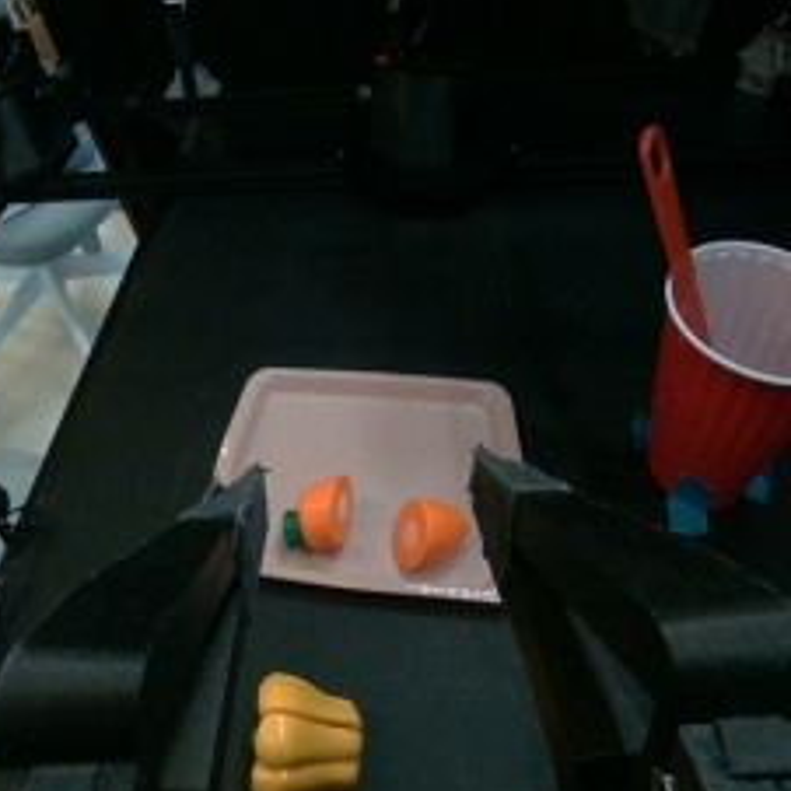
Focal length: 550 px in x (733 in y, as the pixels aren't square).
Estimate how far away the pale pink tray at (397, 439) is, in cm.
38.0
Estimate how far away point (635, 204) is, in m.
0.593
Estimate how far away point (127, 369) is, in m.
0.484
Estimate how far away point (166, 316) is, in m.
0.524
